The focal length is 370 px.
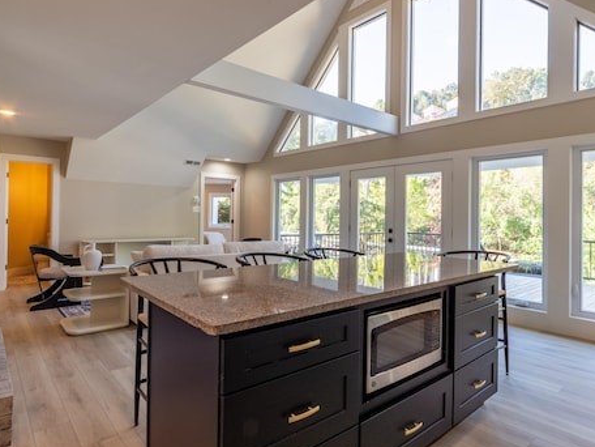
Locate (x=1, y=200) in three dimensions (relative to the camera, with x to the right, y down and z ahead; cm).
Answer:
(-437, -34, 553)

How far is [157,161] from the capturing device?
670 cm

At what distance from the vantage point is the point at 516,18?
14.0ft

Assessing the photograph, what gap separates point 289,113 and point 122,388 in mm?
5793

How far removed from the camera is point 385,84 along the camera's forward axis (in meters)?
5.68

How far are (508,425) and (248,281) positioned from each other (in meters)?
1.75

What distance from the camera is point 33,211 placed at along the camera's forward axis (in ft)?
25.1

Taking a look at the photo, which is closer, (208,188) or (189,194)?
(189,194)

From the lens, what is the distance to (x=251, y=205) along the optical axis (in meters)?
8.19

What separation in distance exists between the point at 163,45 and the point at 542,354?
12.8 feet

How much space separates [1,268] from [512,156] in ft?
23.3

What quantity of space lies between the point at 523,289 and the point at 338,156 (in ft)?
10.8

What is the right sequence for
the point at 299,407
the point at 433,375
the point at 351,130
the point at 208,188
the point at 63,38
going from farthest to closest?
the point at 208,188 > the point at 351,130 > the point at 63,38 > the point at 433,375 > the point at 299,407

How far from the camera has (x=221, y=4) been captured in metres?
2.01

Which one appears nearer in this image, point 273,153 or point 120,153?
point 120,153

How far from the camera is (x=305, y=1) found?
2022 millimetres

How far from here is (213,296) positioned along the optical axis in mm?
1385

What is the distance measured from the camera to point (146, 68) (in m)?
2.86

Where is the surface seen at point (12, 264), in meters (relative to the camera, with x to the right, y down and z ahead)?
(-5.59, 0.80, 7.37)

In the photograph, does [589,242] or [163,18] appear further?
[589,242]

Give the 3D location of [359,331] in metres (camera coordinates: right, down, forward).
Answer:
(0.24, 0.41, 1.44)

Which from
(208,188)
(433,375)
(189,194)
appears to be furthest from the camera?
(208,188)

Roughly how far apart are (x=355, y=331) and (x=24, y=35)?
9.06ft
